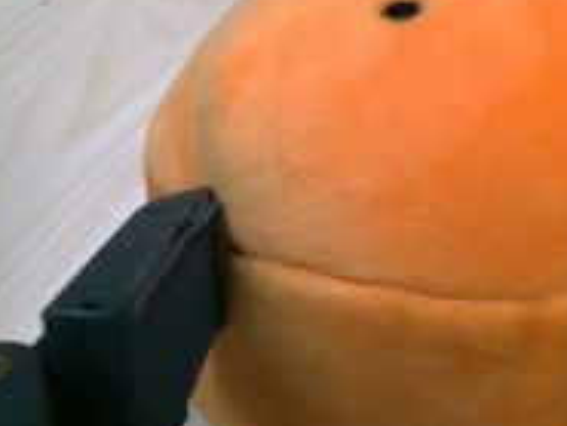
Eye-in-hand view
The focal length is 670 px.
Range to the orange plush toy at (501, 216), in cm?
9.1

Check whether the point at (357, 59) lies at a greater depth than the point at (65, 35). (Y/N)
N

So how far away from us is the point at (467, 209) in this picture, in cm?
9.2

